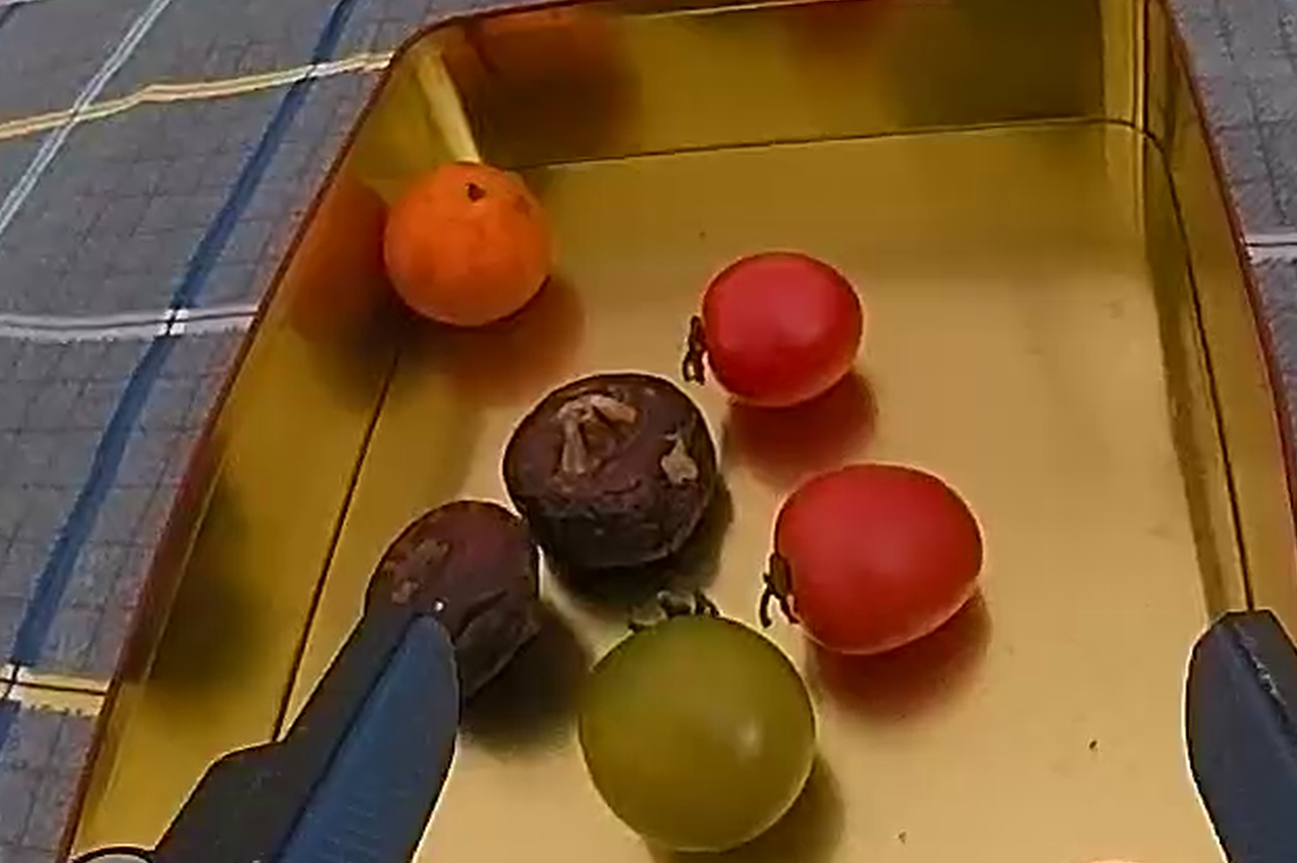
### If the image were mirrored left-to-right, which side would the orange at (466, 241) be on relative to the green fruit at (698, 734), right or left?
A) right B) left
A

### If you scatter-plot the objects' pixel coordinates on matplotlib's default y-up axes without inverting them, which of the orange at (466, 241) or the green fruit at (698, 734) is plotted higher?
A) the orange B) the green fruit
B

### To grab the orange at (466, 241) from the side while staying clear of the green fruit at (698, 734), approach from its left or right side, camera's view?
A) left B) right
A

### To get the gold tin tray at (990, 139) centred in the shot as soon as possible, should the camera turn left or right?
A) left B) right
B

